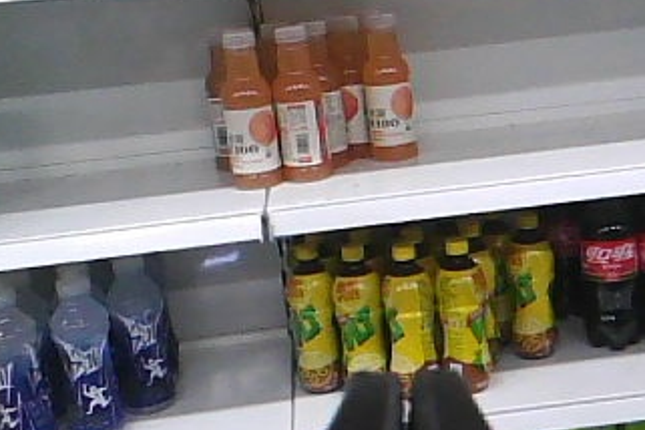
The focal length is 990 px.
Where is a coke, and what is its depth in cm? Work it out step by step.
Position in the image: (611, 246)
Edges: (581, 274), (635, 274)
Size in the image = 635 − 581 = 54 px
Physical size ≈ 7.3 cm
Distance = focal length × physical size ÷ size in the image = 990 × 7.3 ÷ 54 = 133.8 cm
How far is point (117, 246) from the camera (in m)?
1.002
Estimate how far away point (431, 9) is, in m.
1.453
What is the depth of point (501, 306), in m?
1.377
